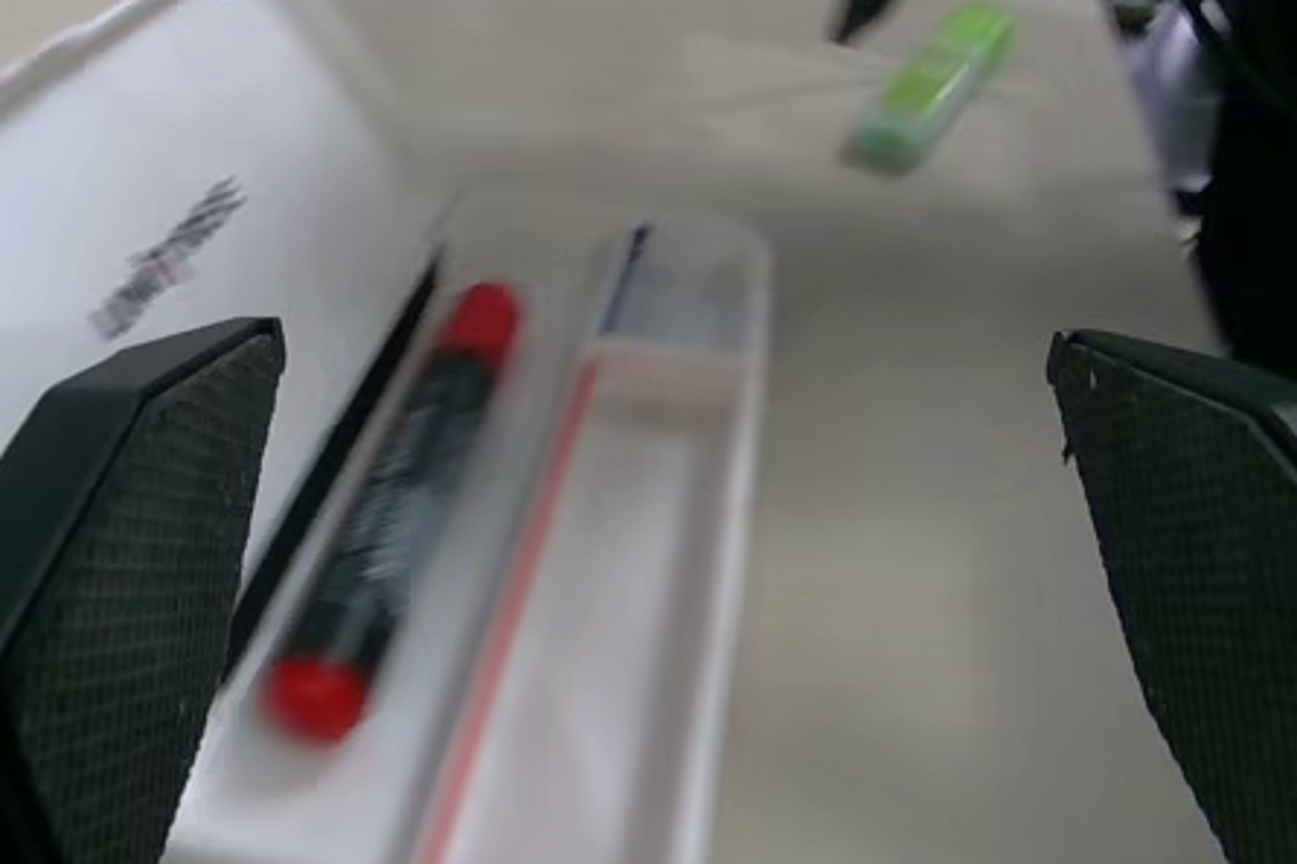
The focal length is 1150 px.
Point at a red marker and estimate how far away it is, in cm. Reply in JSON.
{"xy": [394, 504], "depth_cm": 21.9}
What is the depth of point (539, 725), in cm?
19.7
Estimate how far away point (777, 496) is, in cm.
24.2
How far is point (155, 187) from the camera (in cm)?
22.6
